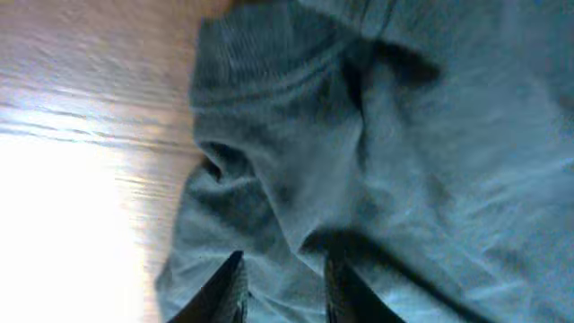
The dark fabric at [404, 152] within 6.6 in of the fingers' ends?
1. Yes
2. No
1
